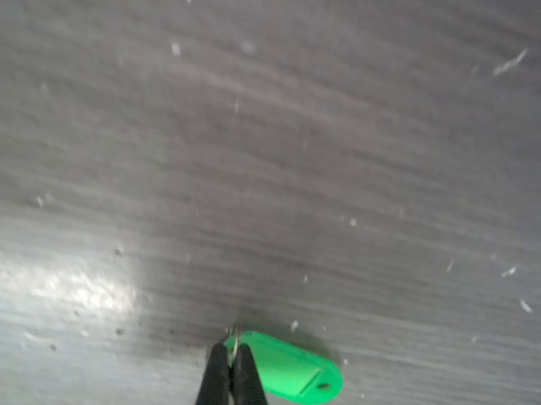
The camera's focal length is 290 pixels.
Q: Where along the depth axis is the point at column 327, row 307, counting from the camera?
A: 11.2 centimetres
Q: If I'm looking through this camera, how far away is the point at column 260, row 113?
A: 9.1 centimetres
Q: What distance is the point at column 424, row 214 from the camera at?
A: 11.2 centimetres
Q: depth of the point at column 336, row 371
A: 11.4 centimetres
